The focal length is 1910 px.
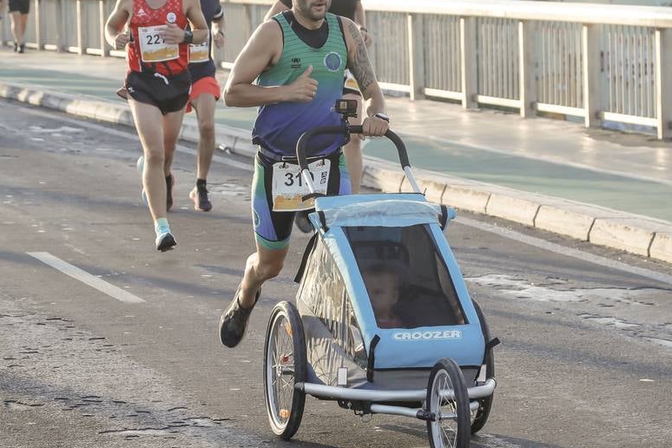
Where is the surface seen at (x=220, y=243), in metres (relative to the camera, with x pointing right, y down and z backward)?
(-0.78, 0.13, -12.90)

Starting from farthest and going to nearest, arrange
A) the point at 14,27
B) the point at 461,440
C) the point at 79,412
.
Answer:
the point at 14,27 > the point at 79,412 > the point at 461,440

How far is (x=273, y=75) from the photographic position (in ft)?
26.4

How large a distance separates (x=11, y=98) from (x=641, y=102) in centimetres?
1041

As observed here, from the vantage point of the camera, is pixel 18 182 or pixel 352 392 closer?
pixel 352 392

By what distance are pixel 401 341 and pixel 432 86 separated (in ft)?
50.2

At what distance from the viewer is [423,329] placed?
22.9 ft

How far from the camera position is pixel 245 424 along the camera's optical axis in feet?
25.6

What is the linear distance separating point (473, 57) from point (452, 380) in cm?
1432

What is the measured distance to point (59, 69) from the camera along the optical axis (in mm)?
29229

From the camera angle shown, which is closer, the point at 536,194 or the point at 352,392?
the point at 352,392

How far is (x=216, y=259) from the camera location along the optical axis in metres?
12.2

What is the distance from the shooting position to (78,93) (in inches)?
965

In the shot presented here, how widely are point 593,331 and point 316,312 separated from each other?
2683 millimetres

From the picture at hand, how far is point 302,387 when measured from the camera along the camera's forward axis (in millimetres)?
7286

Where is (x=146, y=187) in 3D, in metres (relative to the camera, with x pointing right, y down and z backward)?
(-1.24, -0.24, -12.48)

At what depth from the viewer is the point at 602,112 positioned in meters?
18.7

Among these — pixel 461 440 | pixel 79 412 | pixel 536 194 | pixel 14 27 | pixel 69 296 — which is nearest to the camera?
pixel 461 440

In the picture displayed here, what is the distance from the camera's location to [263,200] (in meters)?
8.10

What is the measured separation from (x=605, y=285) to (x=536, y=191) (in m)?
3.17

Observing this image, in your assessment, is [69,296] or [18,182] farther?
[18,182]

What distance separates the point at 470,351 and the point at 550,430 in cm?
88

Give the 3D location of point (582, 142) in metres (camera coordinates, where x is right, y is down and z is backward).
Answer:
(2.26, -0.74, -17.52)
